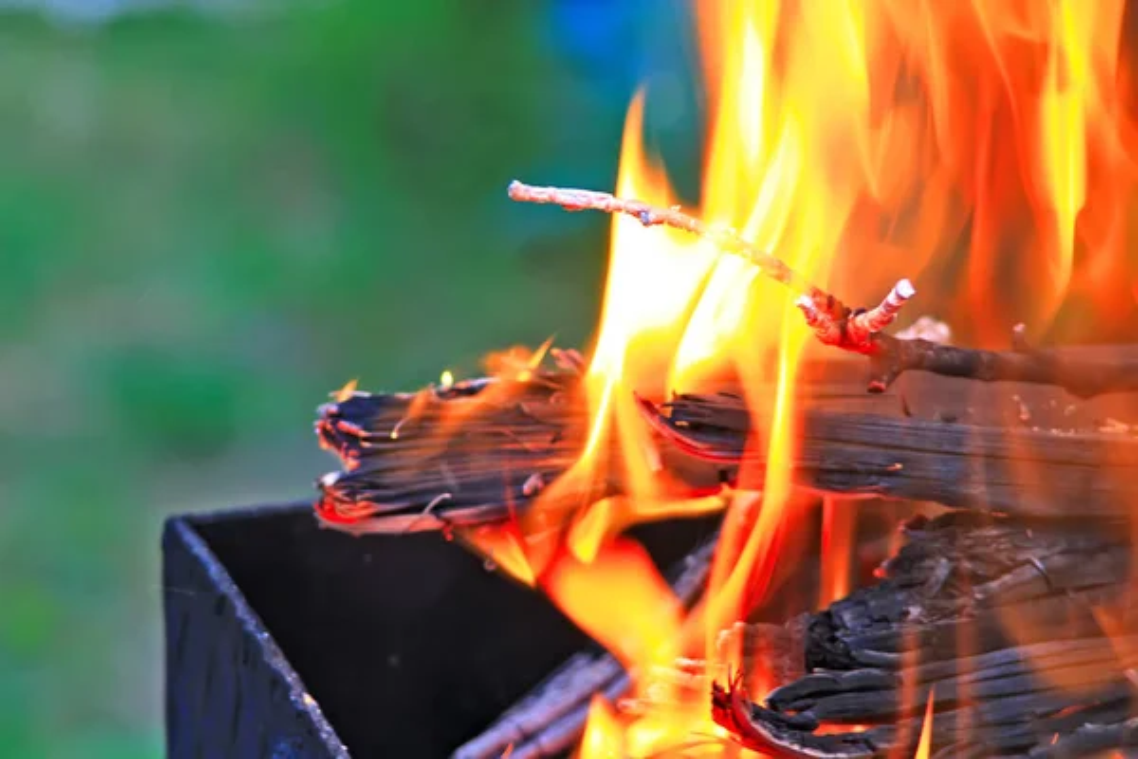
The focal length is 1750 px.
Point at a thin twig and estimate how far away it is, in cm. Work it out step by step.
Location: (679, 222)
Opposite edges: (516, 181), (843, 306)
Apparent span = √((843 - 516)² + (306 - 181)²) = 350 px
Actual span ≈ 12.0 cm
Depth = focal length × actual span / apparent span = 1750 × 12.0 / 350 = 60.0 cm
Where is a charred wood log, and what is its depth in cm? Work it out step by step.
Location: (446, 452)
Opposite edges: (319, 481), (585, 420)
Apparent span = √((585 - 319)² + (481 - 420)²) = 273 px
Actual span ≈ 10.5 cm
Depth = focal length × actual span / apparent span = 1750 × 10.5 / 273 = 67.3 cm
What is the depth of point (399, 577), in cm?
81.8
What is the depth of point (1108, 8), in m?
0.78
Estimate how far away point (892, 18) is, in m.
0.84
